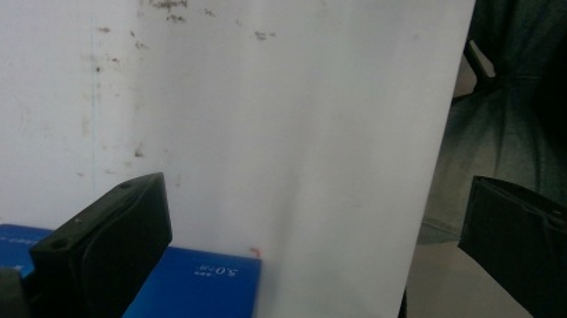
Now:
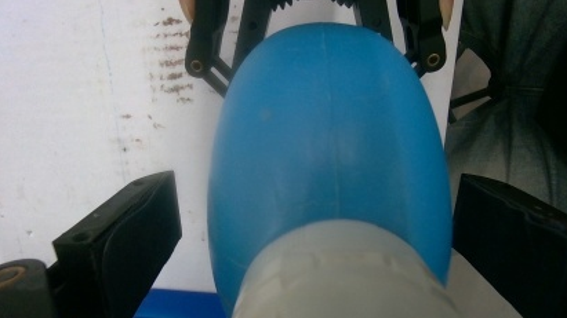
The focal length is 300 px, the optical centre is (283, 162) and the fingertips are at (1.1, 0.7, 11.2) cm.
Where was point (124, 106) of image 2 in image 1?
[103, 17]
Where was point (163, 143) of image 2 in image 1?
[144, 67]
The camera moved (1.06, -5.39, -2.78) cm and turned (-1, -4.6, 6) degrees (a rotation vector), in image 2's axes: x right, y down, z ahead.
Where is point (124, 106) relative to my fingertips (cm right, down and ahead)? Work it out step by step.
Match in image 1: (103, 17)
Lens distortion: small
Corrected for the turn = (103, 17) rotated by (1, 4.6, -6) degrees = (119, 35)
Parallax in y = 35 - 106 = -71 px
Pixels from centre = 35 - 162 = -127 px
Depth = (focal length · move down - pixels from centre · move ahead) / parallax = (300 · (-5.39) - (-127) · (-2.78)) / (-71) = (-1617 - 353.06) / (-71) = -1970.06 / (-71) = 27.7 cm
Right of the camera = (x - centre x) · depth / focal length = (124 - 283) · 27.7 / 300 = -14.7 cm
Down from the camera = (y - centre y) · depth / focal length = (106 - 162) · 27.7 / 300 = -5.2 cm
From the fingertips = (right, down, depth) - fingertips = (-14.7, -5.2, 27.7) - (1.1, 0.7, 11.2) = (-15.8, -5.9, 16.5) cm
Would the fingertips close on that exact spot? no
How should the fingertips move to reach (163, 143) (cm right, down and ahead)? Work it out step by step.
Match in image 1: (144, 67)
Lens distortion: small
Corrected for the turn = (144, 67) rotated by (1, 4.6, -6) degrees = (163, 78)
Parallax in y = 78 - 143 = -65 px
Pixels from centre = 78 - 162 = -84 px
Depth = (focal length · move down - pixels from centre · move ahead) / parallax = (300 · (-5.39) - (-84) · (-2.78)) / (-65) = (-1617 - 233.52) / (-65) = -1850.52 / (-65) = 28.5 cm
Right of the camera = (x - centre x) · depth / focal length = (163 - 283) · 28.5 / 300 = -11.4 cm
Down from the camera = (y - centre y) · depth / focal length = (143 - 162) · 28.5 / 300 = -1.8 cm
From the fingertips = (right, down, depth) - fingertips = (-11.4, -1.8, 28.5) - (1.1, 0.7, 11.2) = (-12.5, -2.5, 17.3) cm
Would the fingertips close on that exact spot? no
